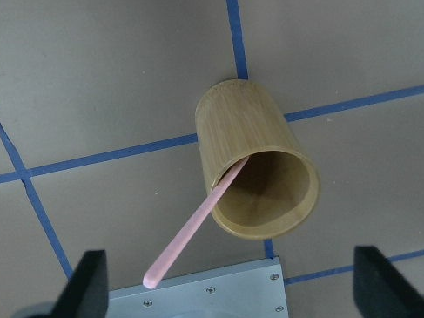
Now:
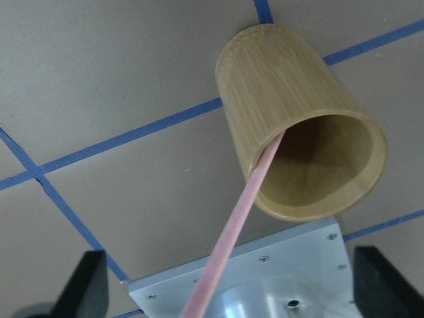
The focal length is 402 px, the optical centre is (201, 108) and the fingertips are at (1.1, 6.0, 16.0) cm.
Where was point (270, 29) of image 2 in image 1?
[244, 83]
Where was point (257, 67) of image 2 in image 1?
[230, 110]
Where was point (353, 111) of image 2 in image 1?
[296, 151]
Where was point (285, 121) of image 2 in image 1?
[245, 151]
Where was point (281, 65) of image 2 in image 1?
[249, 111]
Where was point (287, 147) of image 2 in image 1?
[245, 181]
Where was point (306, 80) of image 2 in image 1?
[265, 124]
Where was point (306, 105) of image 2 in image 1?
[262, 142]
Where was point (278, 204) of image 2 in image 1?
[230, 221]
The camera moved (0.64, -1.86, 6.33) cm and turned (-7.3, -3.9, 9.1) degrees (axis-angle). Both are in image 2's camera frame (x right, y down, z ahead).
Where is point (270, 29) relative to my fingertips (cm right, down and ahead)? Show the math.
Same point in image 1: (244, 83)
Lens distortion: small
Corrected for the turn = (244, 83) rotated by (7.3, 3.9, -9.1) degrees = (264, 22)
Disparity in y = 22 − 29 = -7 px, too small to triangulate
Depth ≈ 30.8 cm
Right of the camera = (x − centre x) × depth / focal length = (270 − 201) × 30.8 / 402 = 5.3 cm
Down from the camera = (y − centre y) × depth / focal length = (29 − 108) × 30.8 / 402 = -6.1 cm
Offset = (right, down, depth) − fingertips = (5.3, -6.1, 30.8) − (1.1, 6.0, 16.0) = (4.2, -12.1, 14.8) cm
Between the fingers? no
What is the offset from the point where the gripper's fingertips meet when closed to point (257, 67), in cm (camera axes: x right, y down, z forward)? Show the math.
Same point in image 1: (230, 110)
Lens distortion: small
Corrected for the turn = (230, 110) rotated by (7.3, 3.9, -9.1) degrees = (254, 52)
Disparity in y = 52 − 67 = -15 px
Pixels from centre = 52 − 108 = -56 px
Depth = (focal length × move down − pixels from centre × move ahead) / disparity = (402 × (-1.86) − (-56) × 6.33) / (-15) = (-747.72 − (-354.48)) / (-15) = -393.24 / (-15) = 26.2 cm
Right of the camera = (x − centre x) × depth / focal length = (257 − 201) × 26.2 / 402 = 3.6 cm
Down from the camera = (y − centre y) × depth / focal length = (67 − 108) × 26.2 / 402 = -2.7 cm
Offset = (right, down, depth) − fingertips = (3.6, -2.7, 26.2) − (1.1, 6.0, 16.0) = (2.5, -8.7, 10.2) cm
Between the fingers? no
